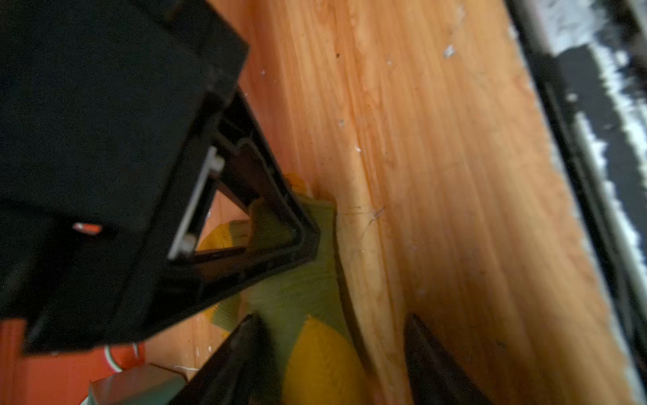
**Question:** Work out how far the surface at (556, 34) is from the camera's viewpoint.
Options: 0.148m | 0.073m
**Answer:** 0.073m

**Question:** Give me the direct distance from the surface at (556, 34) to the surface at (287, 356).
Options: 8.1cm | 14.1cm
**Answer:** 14.1cm

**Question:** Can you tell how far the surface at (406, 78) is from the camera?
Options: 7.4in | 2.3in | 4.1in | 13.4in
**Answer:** 4.1in

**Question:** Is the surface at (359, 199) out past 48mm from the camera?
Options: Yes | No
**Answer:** Yes

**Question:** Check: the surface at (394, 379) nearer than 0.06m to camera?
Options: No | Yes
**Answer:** No

